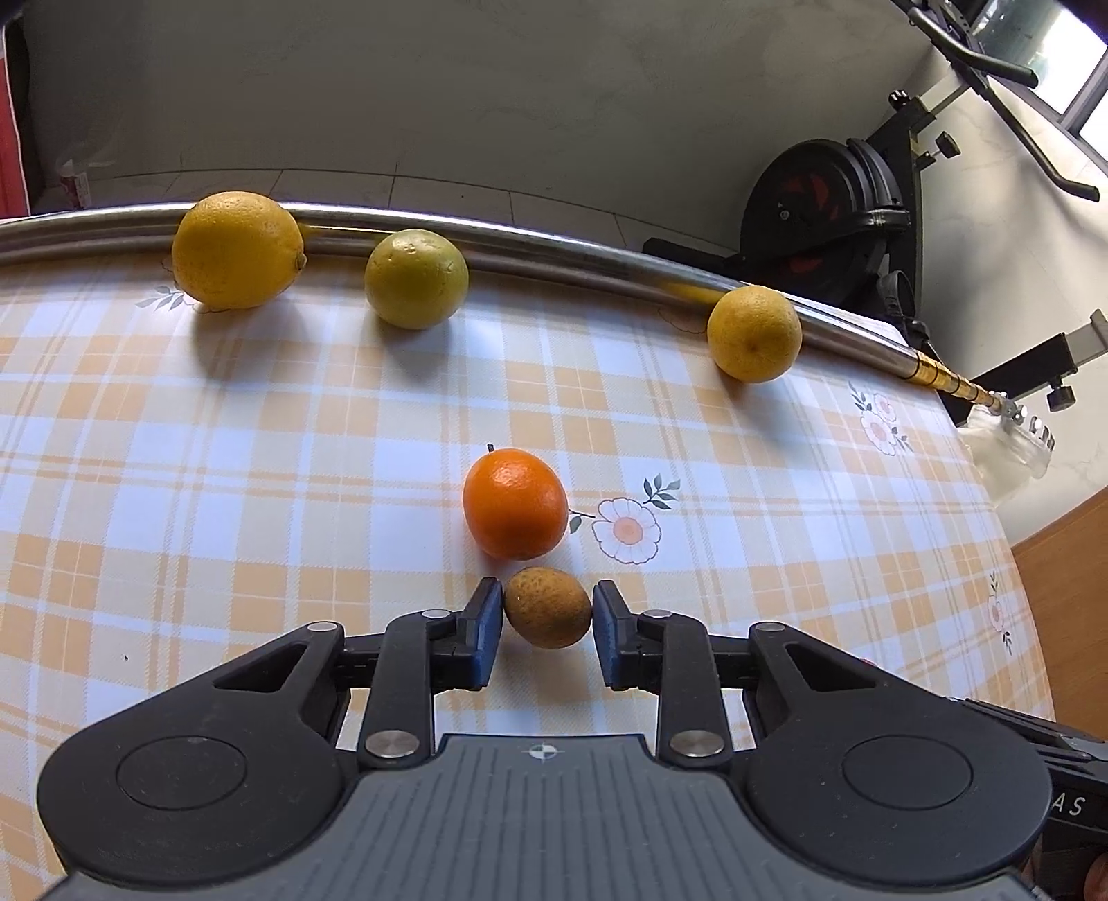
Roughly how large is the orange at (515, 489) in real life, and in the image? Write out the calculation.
True span ≈ 3.7 cm
Edge pixels: (515, 449), (515, 559)
Span in pixels = 559 - 449 = 110 px
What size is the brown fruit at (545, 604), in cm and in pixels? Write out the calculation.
True span ≈ 2.7 cm
Edge pixels: (515, 574), (579, 638)
Span in pixels = √((579 - 515)² + (638 - 574)²) = 91 px
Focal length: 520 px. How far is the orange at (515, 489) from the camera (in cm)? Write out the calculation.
Distance from the camera = focal length × true span / span in pixels = 520 × 3.7 / 110 = 17.5 cm
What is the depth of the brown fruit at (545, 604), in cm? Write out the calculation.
Distance from the camera = focal length × true span / span in pixels = 520 × 2.7 / 91 = 15.4 cm
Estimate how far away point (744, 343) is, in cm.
25.5
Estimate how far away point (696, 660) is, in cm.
8.3
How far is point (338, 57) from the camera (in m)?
0.806
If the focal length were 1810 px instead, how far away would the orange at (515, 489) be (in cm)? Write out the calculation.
Distance from the camera = focal length × true span / span in pixels = 1810 × 3.7 / 110 = 60.9 cm
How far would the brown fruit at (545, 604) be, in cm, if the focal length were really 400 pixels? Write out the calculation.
Distance from the camera = focal length × true span / span in pixels = 400 × 2.7 / 91 = 11.9 cm
